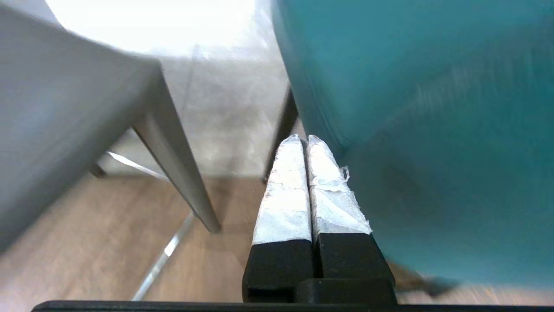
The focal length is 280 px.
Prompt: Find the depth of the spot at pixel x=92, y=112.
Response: 24.2 cm

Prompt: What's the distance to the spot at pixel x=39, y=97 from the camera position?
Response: 23.4 cm

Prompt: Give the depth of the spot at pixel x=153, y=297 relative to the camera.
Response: 66.9 cm

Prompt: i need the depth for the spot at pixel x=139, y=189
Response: 79.6 cm

